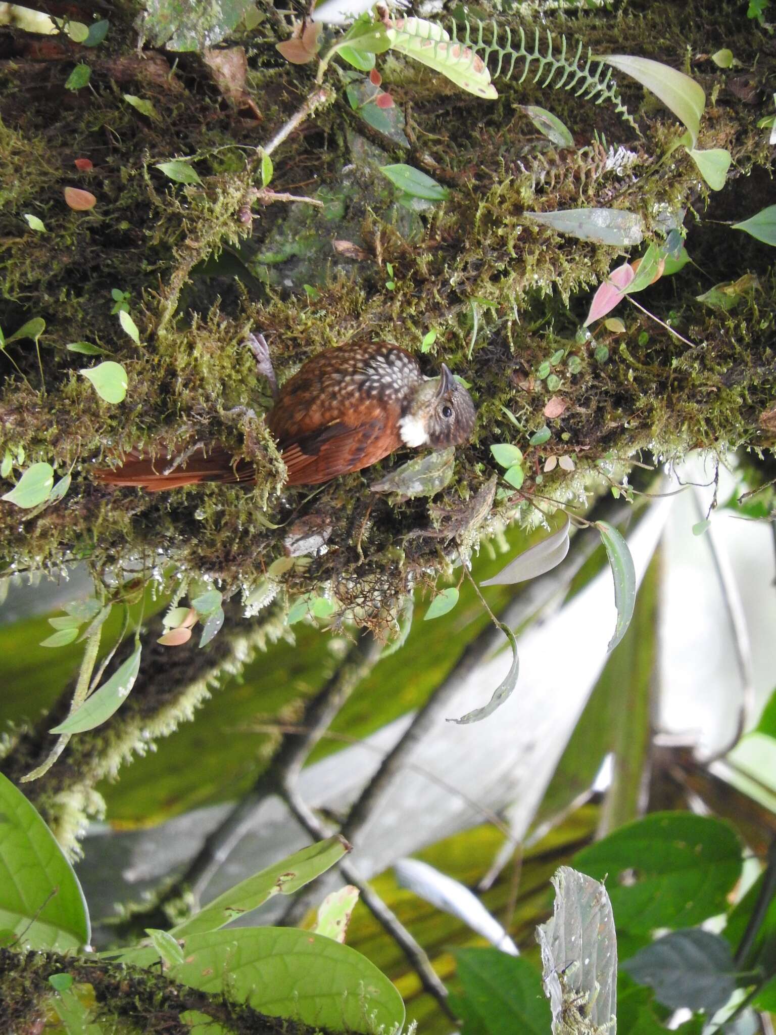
Prompt: Can you tell if the green leaf located at (265, 886) is closer to the camera than the spot at pixel (101, 746)? Answer yes or no.
Response: yes

Prompt: The bird located at (328, 421) is less than 0.17m from camera, true? Answer yes or no.
Response: no

Prompt: What's the camera depth reading for the fern frond located at (541, 62)? (in m)
Response: 0.382

Prompt: How far does the camera sit from the broad green leaf located at (286, 975)? (in m)
Response: 0.406

Prompt: Tell me how far into the scene the vine stem located at (75, 704) sits, measured from the camera. (in m)
Response: 0.389

